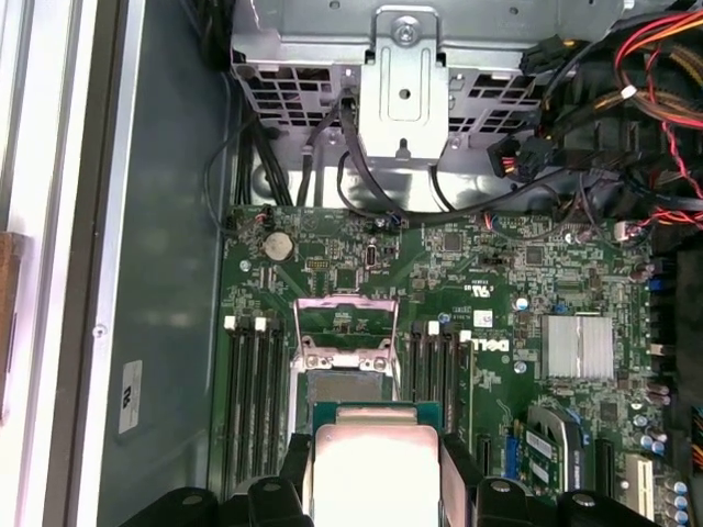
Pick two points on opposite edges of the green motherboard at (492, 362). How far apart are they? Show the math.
Actual span ≈ 29.9 cm
Opposite edges: (218, 347), (648, 372)
Span in pixels = sqrt((648 - 218)^2 + (372 - 347)^2) = 431 px
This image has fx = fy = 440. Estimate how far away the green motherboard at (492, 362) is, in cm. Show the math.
Depth = focal length * actual span / span in pixels = 440 * 29.9 / 431 = 30.5 cm
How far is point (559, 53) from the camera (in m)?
0.223
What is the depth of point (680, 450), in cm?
27.8
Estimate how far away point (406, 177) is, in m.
0.329
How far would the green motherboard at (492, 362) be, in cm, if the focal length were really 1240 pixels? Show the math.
Depth = focal length * actual span / span in pixels = 1240 * 29.9 / 431 = 86.0 cm
